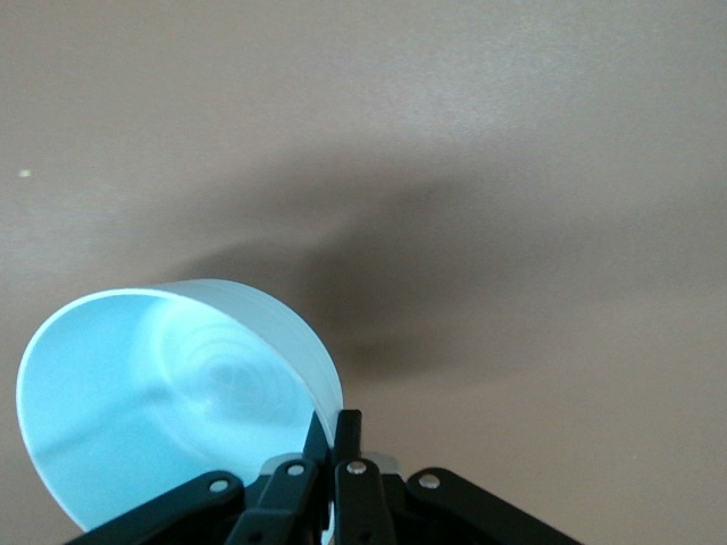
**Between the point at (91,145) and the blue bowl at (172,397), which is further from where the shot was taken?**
the point at (91,145)

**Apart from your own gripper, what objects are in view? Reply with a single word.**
Cup

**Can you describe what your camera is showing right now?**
A black gripper is at the edge of a pale blue, round, open container, above a plain greyish-brown surface with soft shadows on it.

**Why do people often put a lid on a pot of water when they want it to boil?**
The lid traps heat and steam, so the water boils sooner.

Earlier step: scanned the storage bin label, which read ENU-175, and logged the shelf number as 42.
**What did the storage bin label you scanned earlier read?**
The storage bin label read ENU-175.

